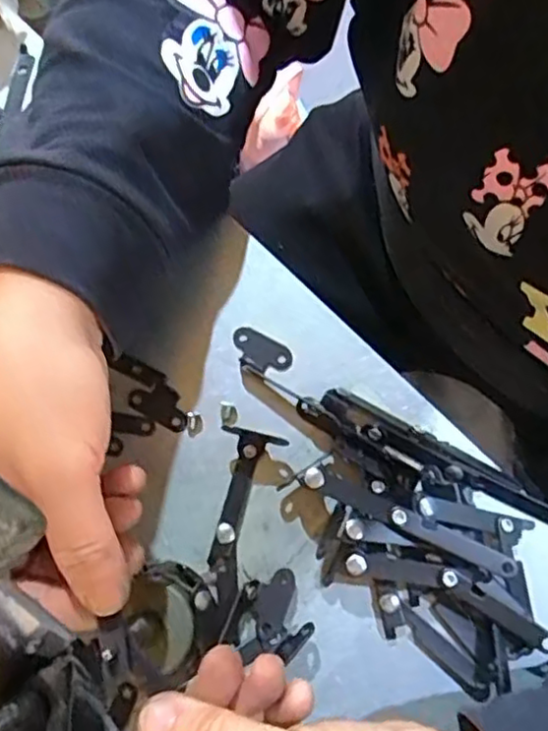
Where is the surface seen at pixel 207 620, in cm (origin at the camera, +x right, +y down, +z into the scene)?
(-2.8, 10.7, 28.2)

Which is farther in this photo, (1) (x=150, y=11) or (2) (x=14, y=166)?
(1) (x=150, y=11)

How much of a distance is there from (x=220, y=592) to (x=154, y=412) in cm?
8.4

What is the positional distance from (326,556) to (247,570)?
3.5 centimetres

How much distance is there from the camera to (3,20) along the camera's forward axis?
357 millimetres

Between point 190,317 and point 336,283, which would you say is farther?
point 336,283

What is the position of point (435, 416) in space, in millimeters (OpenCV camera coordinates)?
(72, 23, 300)

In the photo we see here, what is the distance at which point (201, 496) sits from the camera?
11.72 inches

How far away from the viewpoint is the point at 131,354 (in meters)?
0.309

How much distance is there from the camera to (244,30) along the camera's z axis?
0.965 ft

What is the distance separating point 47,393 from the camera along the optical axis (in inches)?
8.41

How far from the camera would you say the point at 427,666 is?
27.7cm

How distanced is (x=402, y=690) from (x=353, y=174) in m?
0.362

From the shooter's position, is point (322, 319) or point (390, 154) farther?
point (390, 154)

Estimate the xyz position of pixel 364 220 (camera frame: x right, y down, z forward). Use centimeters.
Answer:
(7.0, -11.2, 51.4)

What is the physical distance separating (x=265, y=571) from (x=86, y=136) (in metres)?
0.191

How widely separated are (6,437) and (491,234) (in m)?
0.229

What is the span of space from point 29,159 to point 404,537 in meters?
0.205

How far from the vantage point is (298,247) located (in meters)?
0.512

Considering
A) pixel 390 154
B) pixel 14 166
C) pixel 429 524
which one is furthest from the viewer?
pixel 390 154

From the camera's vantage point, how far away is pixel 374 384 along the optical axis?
0.305m

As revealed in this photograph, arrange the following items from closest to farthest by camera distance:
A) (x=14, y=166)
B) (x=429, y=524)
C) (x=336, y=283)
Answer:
(x=14, y=166) → (x=429, y=524) → (x=336, y=283)

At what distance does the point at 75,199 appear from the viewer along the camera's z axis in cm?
23.8
